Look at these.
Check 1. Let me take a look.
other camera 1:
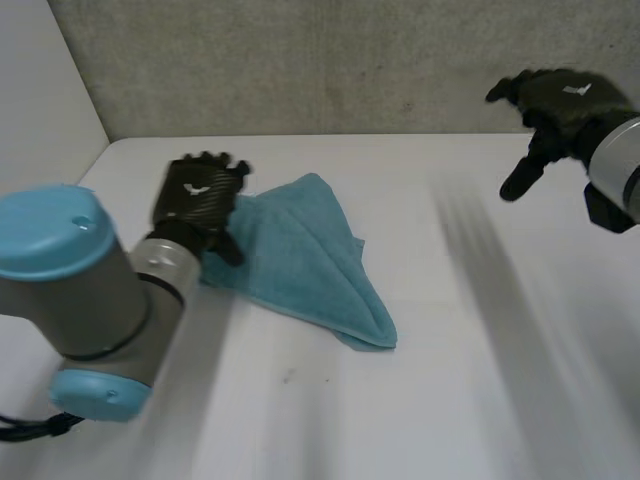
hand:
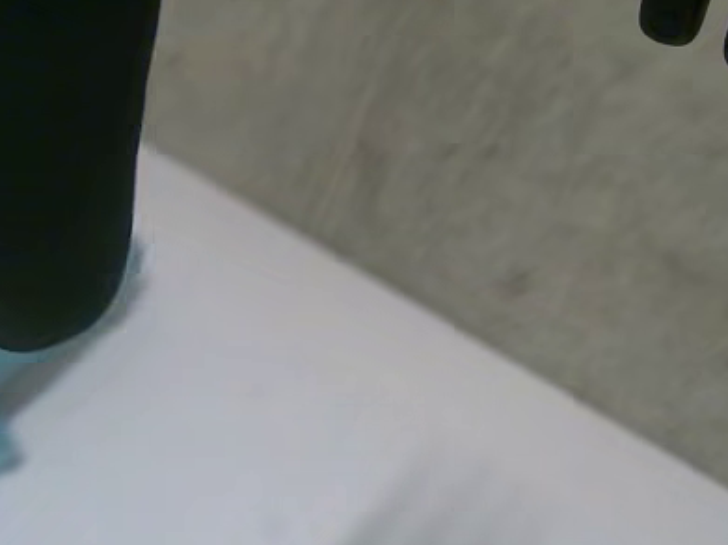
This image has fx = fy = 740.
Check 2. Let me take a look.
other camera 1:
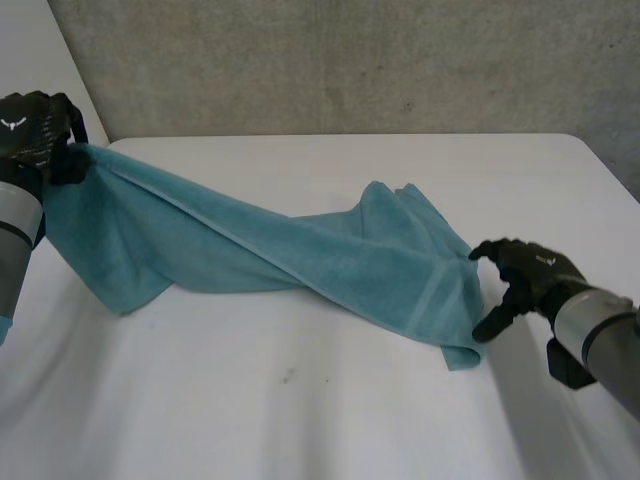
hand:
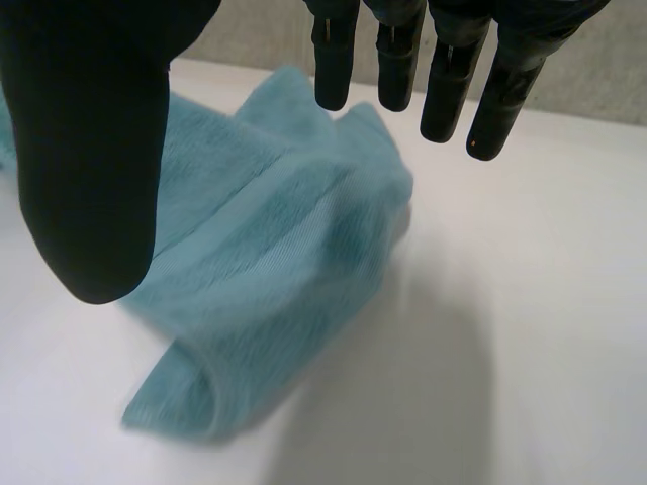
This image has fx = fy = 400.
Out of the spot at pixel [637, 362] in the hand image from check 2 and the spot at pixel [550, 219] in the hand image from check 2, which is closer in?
The spot at pixel [637, 362] in the hand image from check 2
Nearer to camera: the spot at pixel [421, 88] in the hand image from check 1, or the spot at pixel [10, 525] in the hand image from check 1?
The spot at pixel [10, 525] in the hand image from check 1
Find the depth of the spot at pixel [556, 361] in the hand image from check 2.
12.2 inches
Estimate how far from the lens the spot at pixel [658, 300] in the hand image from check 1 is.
24.7 inches
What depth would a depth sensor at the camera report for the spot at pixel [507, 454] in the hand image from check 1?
22.5 inches
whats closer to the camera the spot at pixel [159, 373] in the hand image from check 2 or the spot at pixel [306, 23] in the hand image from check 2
The spot at pixel [159, 373] in the hand image from check 2
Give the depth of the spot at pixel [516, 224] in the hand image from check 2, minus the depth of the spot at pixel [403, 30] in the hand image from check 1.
-9.7 inches
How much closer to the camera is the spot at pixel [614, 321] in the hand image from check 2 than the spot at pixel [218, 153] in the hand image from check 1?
17.8 inches
